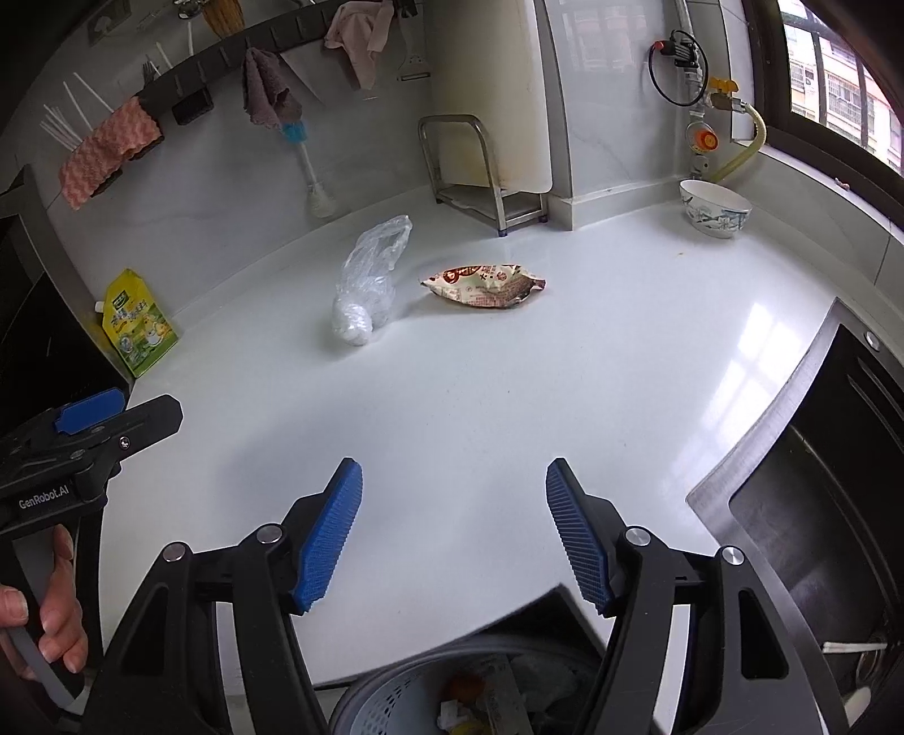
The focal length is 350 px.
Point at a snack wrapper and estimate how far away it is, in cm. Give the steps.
Position in the image: (494, 286)
Endpoints: (426, 286), (544, 286)
Apparent size = 544 - 426 = 118 px
Actual size ≈ 11.6 cm
Depth = focal length * actual size / apparent size = 350 * 11.6 / 118 = 34.4 cm
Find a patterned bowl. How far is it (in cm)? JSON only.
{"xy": [713, 207], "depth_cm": 31.5}
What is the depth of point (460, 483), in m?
0.223
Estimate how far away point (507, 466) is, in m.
0.223
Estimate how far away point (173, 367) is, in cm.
42.2
